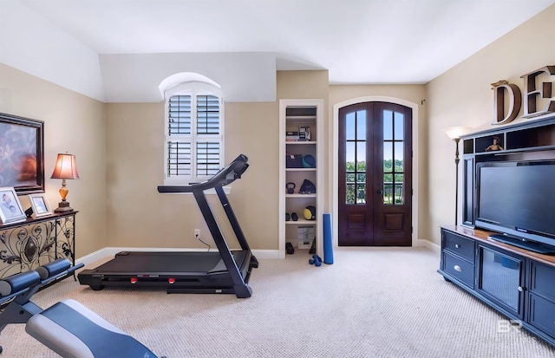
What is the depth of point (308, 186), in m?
3.646
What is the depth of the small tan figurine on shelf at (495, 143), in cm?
257.4
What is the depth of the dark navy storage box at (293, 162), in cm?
367.6
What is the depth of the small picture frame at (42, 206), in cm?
248.4
